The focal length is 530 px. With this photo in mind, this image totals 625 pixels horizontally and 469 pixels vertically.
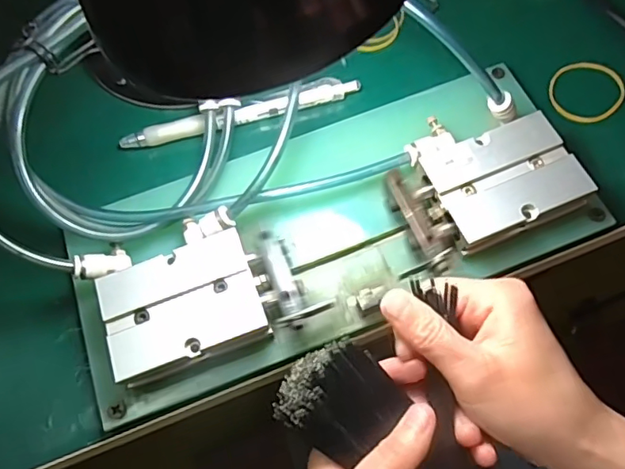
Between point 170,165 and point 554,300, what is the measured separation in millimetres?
475

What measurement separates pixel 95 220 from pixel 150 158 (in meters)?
0.064

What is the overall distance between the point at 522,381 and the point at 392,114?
0.169 metres

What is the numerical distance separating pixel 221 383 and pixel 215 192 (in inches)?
4.10

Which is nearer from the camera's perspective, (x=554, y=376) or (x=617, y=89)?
(x=554, y=376)

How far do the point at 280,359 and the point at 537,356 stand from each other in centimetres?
12.1

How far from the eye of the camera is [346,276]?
27.9 centimetres

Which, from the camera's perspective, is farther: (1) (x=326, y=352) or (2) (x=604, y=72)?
(2) (x=604, y=72)

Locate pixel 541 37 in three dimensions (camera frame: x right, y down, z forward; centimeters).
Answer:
(15.4, -13.2, 35.5)

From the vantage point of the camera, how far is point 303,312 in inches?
9.93

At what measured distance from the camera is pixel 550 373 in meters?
0.224

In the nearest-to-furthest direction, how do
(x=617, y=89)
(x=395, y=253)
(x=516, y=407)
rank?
(x=516, y=407), (x=395, y=253), (x=617, y=89)

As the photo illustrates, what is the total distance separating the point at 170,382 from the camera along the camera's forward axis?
262mm

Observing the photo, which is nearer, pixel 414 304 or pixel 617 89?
pixel 414 304

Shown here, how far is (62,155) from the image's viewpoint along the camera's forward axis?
314 mm

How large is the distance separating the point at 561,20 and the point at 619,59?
0.156 ft

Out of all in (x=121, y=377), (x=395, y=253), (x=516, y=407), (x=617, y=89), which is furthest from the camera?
(x=617, y=89)

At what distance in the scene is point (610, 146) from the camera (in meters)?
0.311

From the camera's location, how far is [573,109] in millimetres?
321

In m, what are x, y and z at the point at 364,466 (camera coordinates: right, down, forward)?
(0.023, 0.101, 0.233)

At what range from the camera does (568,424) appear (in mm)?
220

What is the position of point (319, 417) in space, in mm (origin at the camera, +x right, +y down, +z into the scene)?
(3, 82, 241)

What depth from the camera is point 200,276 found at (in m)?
0.264
